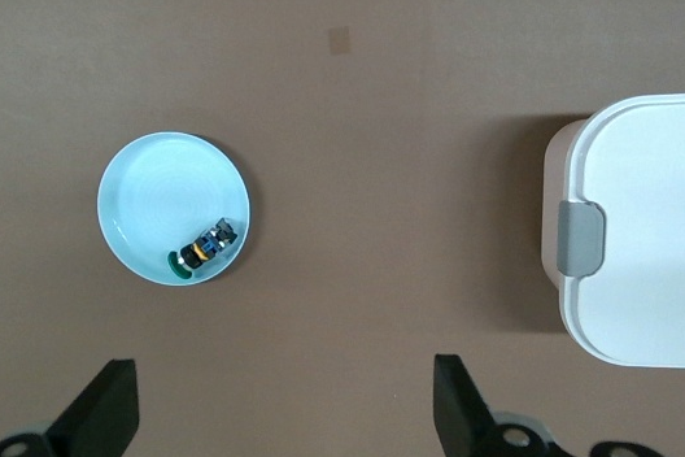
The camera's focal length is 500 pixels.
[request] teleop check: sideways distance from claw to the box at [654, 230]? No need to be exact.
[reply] From here, 290 millimeters to the right.
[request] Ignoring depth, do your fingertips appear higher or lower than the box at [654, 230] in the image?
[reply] In the image, the fingertips appear lower than the box at [654, 230].
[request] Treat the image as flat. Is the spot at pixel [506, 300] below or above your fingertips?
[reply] The spot at pixel [506, 300] appears above the fingertips in the image.
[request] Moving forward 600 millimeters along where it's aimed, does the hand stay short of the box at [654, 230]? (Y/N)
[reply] N
